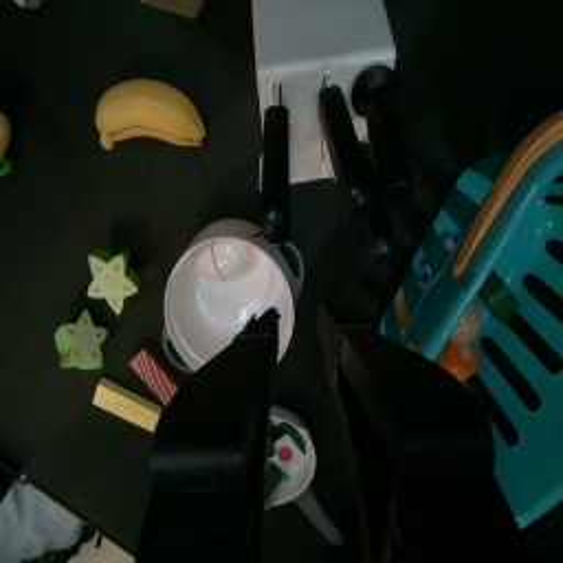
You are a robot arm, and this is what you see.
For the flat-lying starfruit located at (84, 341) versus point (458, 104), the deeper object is the flat-lying starfruit located at (84, 341).
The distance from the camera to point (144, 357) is 37 centimetres.
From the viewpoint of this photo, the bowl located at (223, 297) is 33 centimetres away.
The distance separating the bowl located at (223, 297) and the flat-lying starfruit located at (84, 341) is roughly 15 centimetres.
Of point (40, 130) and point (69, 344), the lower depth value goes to point (40, 130).
